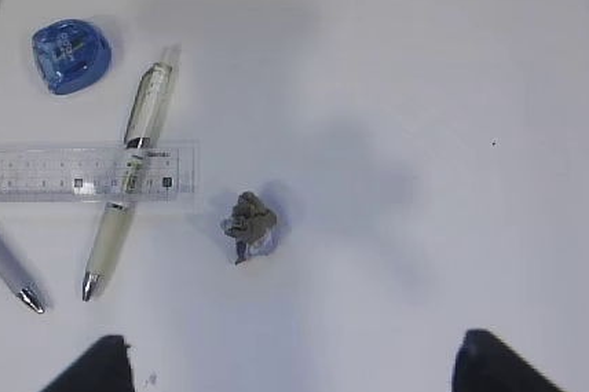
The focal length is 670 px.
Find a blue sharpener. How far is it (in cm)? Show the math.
Pixel: (73, 51)
Edges: (38, 70), (104, 37)
Apparent span = √((104 − 38)² + (70 − 37)²) = 74 px
Actual span ≈ 4.1 cm
Depth = focal length × actual span / apparent span = 670 × 4.1 / 74 = 37.1 cm
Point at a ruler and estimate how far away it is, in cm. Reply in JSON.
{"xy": [51, 173], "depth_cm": 37.9}
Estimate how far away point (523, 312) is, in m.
0.349
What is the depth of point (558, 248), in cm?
35.0
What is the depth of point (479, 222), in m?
0.356
